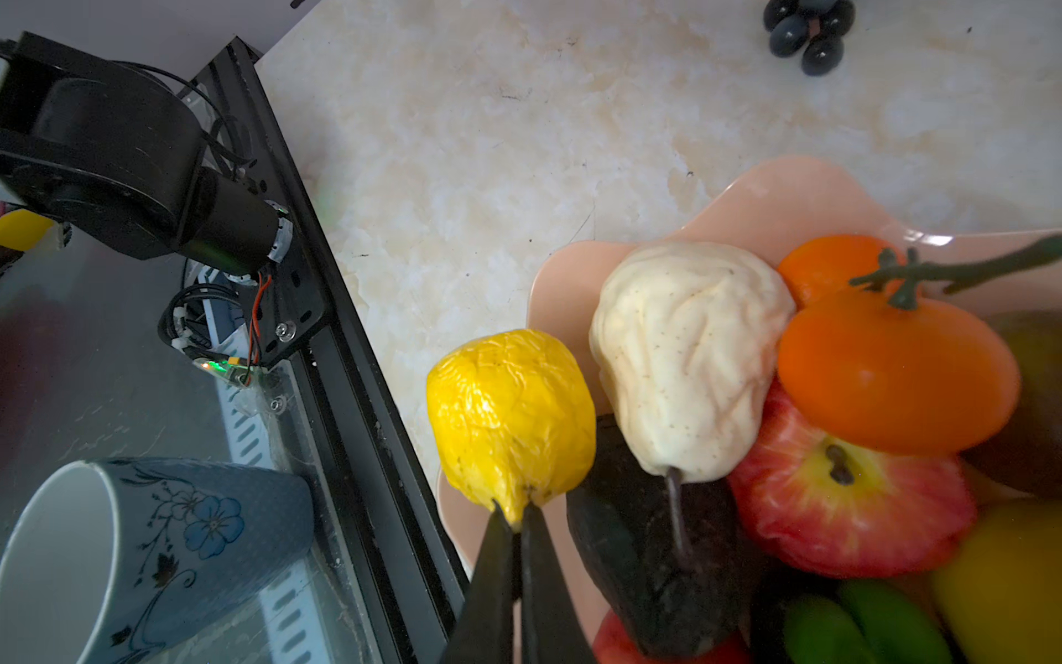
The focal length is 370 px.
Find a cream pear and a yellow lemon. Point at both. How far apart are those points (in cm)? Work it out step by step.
Cream pear: pixel (690, 356), depth ≈ 10.5 cm
Yellow lemon: pixel (511, 413), depth ≈ 9.7 cm
Offset across the image ≈ 5.2 cm
Depth offset = 10.5 - 9.7 = 0.8 cm
Distance = √(offset across the image² + depth offset²) = √(5.2² + 0.8²) = 5.3 cm
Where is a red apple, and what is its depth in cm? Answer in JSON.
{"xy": [844, 506], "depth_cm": 10.7}
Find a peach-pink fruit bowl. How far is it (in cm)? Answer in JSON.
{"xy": [764, 195], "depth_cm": 14.8}
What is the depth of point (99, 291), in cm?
39.3
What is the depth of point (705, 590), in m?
0.11
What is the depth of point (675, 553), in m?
0.11
